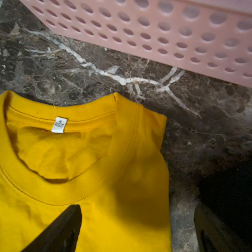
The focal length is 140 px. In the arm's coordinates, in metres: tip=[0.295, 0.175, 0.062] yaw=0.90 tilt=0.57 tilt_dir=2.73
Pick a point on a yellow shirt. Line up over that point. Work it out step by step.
Yellow shirt: pixel (45, 174)
Spot straight below the gripper: (142, 192)
Gap right in the image: about -0.100 m
Gap up in the image: about 0.010 m
Image right, in the arm's axes = (cos(yaw), sin(yaw)) = (cos(0.90), sin(0.90)) = (0.622, 0.783)
Image up, in the arm's axes = (-sin(yaw), cos(yaw)) = (-0.783, 0.622)
Move = gap right * image right + gap up * image up = -0.100 * (0.622, 0.783) + 0.010 * (-0.783, 0.622) = (-0.070, -0.072) m
Goal = tip + move = (0.295, 0.175) + (-0.070, -0.072) = (0.225, 0.103) m
Distance to move = sqrt((-0.070)^2 + (-0.072)^2) = 0.100 m
Already lined up (within 0.02 m)? 0.100 >= 0.02, so no
